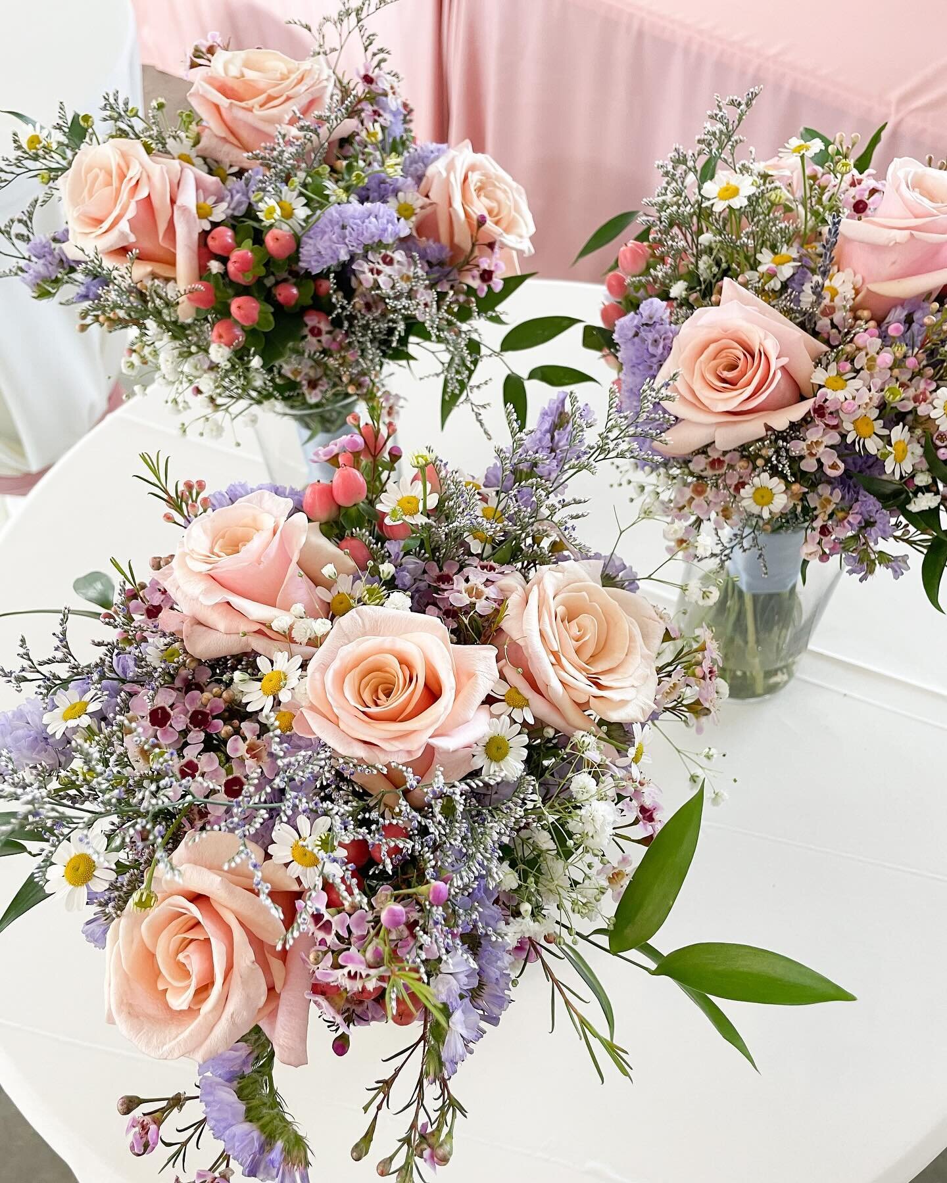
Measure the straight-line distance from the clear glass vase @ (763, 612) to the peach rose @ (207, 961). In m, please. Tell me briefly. About 0.376 m apart.
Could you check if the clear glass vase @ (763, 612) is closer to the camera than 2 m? yes
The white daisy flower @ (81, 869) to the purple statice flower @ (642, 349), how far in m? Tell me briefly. My estimate is 0.320 m.
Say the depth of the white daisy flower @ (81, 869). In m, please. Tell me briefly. That's 0.515 m.
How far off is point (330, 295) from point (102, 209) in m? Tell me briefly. Close to 0.111 m.
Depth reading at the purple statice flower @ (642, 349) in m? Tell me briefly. Its depth is about 0.669 m.
